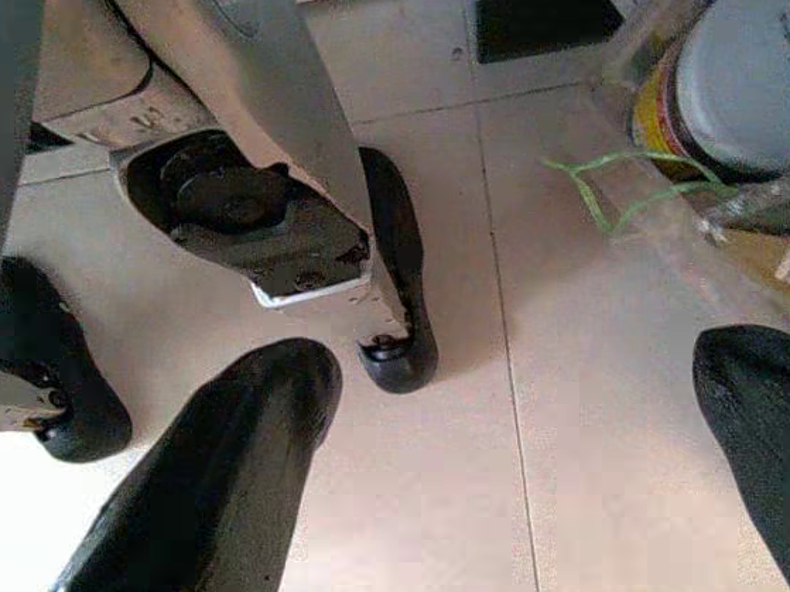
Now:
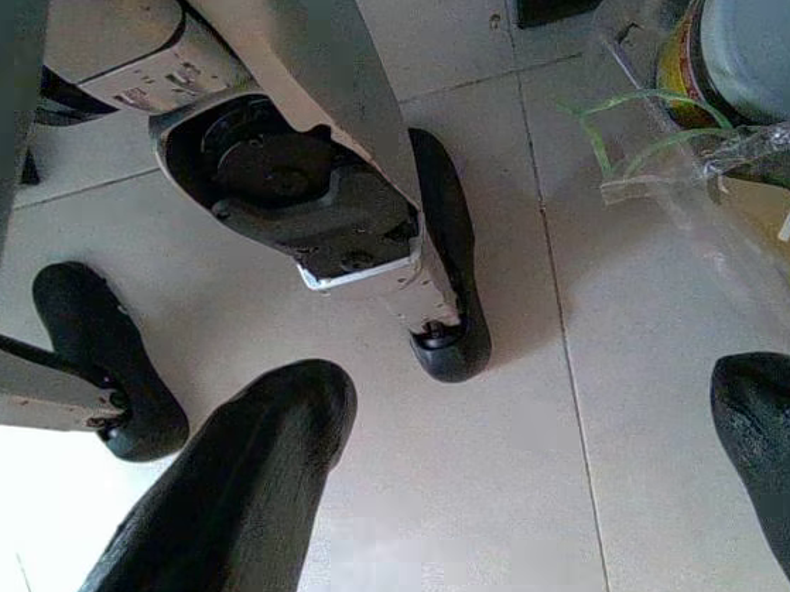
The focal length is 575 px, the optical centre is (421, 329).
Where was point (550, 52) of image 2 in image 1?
[504, 86]
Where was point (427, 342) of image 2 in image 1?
[376, 354]
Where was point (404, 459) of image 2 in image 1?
[349, 468]
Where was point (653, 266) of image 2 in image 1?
[592, 290]
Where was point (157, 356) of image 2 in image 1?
[103, 357]
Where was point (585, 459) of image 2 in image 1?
[523, 472]
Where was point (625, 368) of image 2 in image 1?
[563, 385]
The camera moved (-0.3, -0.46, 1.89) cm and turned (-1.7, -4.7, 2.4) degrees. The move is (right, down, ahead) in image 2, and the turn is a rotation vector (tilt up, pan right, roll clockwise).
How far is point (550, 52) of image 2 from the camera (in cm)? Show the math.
Match in image 1: (504, 86)
Lens distortion: small
Corrected for the turn = (504, 86) rotated by (1.7, 4.7, -2.4) degrees = (543, 57)
Shift in x = 543 - 550 = -7 px, too small to triangulate
Estimated depth ≈ 51.7 cm
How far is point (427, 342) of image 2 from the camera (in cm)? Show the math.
Match in image 1: (376, 354)
Lens distortion: small
Corrected for the turn = (376, 354) rotated by (1.7, 4.7, -2.4) degrees = (424, 338)
Shift in y = 338 - 342 = -4 px, too small to triangulate
Estimated depth ≈ 50.1 cm
